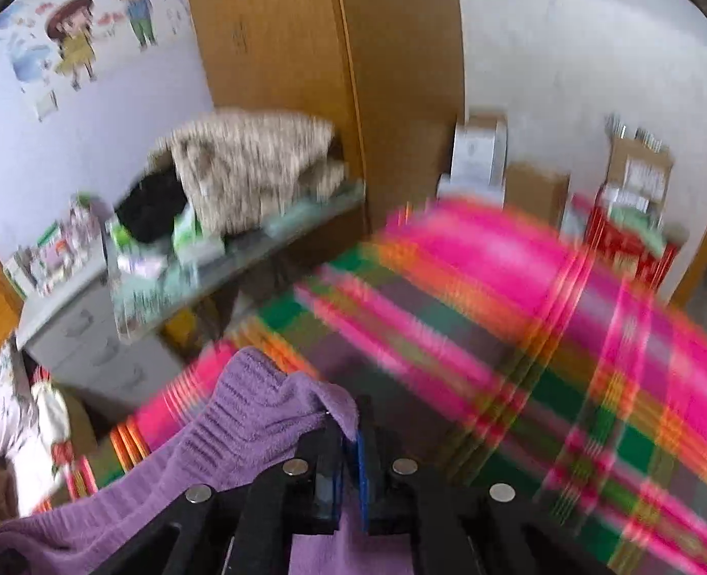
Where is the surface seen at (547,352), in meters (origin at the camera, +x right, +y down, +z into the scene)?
(0.140, 0.043, 0.190)

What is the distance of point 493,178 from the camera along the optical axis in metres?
0.912

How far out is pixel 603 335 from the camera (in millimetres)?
192

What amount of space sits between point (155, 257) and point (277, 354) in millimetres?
532

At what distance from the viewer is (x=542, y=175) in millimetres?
704

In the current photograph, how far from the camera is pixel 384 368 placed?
20.0 centimetres

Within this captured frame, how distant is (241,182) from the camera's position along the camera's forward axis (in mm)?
541

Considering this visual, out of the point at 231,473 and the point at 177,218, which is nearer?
the point at 231,473

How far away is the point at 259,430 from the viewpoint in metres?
0.146

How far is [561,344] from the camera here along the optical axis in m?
0.193

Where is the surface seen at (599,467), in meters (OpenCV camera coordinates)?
(0.154, 0.104, 0.122)

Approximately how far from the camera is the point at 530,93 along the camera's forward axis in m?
0.728

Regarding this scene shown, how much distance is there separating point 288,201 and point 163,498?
56.5cm

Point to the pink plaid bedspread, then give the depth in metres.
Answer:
[532, 322], 0.212 metres

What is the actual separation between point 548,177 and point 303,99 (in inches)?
26.38

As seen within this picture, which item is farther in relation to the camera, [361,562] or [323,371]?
[323,371]

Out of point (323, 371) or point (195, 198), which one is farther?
point (195, 198)

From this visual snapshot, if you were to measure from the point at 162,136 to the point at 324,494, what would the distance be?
1.411m
